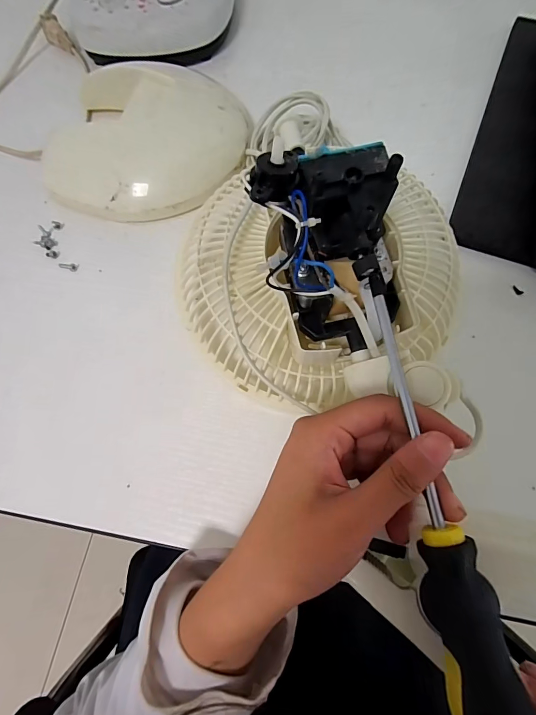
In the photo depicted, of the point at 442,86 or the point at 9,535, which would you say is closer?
the point at 442,86

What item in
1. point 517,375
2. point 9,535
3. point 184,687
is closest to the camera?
point 184,687

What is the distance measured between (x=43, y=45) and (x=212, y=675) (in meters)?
0.65

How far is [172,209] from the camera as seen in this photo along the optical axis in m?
0.33

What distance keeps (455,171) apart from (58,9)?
498mm

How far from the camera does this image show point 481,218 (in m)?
0.31

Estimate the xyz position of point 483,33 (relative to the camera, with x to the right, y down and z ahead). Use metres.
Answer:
(0.251, -0.377, 0.413)

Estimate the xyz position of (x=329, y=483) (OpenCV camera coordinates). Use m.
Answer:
(0.028, 0.058, 0.163)

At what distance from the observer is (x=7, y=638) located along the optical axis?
1283 millimetres

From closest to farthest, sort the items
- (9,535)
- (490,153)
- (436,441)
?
(436,441) < (490,153) < (9,535)

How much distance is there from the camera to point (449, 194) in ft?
1.08

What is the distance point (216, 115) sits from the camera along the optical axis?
0.33 m

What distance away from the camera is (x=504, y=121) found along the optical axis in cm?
35.6

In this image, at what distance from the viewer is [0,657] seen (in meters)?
1.26

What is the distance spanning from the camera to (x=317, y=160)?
6.94 inches

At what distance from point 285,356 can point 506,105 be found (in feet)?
1.21

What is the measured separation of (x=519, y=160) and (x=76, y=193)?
0.42m

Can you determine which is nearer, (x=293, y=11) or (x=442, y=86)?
(x=442, y=86)

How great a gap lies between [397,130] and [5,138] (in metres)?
0.41

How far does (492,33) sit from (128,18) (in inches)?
16.19

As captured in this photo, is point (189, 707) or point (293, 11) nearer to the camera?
point (189, 707)

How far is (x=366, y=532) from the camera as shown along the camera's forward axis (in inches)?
5.83

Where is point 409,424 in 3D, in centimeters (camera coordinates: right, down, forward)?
(6.6, 3.1, 16.6)
